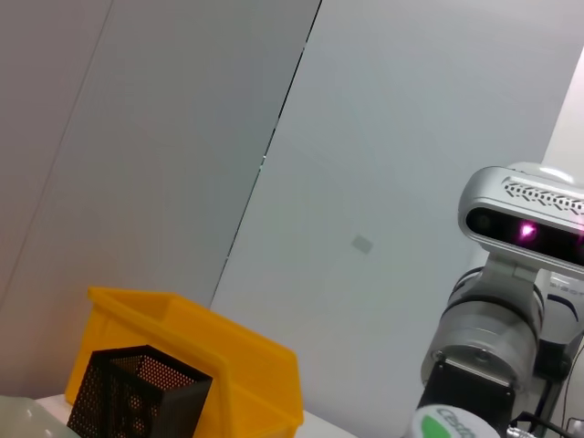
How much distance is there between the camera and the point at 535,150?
0.807 metres

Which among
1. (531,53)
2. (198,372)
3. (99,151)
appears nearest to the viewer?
(198,372)

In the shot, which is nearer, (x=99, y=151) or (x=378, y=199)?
(x=99, y=151)

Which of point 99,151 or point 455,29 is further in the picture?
point 455,29

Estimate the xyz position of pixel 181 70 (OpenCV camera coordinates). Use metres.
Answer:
(-0.121, -0.175, 0.650)

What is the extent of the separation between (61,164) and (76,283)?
14.0 centimetres

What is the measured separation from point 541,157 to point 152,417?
25.93 inches

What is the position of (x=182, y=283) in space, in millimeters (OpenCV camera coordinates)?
(-149, 90, 799)

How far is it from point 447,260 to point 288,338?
0.270 m

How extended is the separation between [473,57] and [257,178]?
0.374m

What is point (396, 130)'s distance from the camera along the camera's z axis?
33.64 inches

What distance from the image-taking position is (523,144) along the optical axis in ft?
2.662

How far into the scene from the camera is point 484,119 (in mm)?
825

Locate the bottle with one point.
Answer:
[449, 426]

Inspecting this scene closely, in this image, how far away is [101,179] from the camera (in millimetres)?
592

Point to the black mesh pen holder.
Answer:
[137,397]

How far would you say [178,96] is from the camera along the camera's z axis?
660 millimetres

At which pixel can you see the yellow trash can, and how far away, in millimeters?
(224, 369), 477 millimeters

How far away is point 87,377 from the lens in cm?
41.9

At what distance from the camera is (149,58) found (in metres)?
0.598
